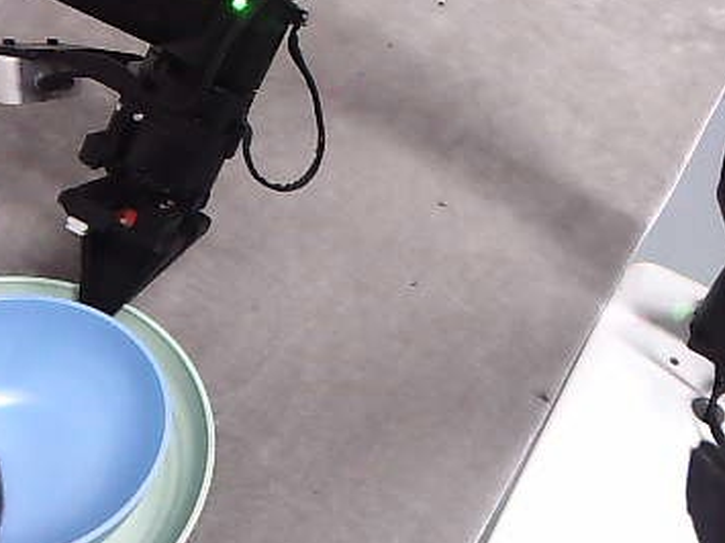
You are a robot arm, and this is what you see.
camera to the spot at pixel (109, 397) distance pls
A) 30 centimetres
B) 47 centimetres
B) 47 centimetres
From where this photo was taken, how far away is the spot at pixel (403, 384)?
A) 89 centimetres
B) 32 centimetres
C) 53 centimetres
C) 53 centimetres
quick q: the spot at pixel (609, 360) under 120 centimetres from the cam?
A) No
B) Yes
B) Yes
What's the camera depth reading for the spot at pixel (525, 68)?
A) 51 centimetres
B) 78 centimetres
B) 78 centimetres
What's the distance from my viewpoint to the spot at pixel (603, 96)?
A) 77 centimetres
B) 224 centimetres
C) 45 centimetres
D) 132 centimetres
A) 77 centimetres
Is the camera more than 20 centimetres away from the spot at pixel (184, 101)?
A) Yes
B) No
A) Yes
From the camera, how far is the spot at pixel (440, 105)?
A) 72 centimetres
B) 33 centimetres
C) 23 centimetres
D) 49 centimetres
A) 72 centimetres
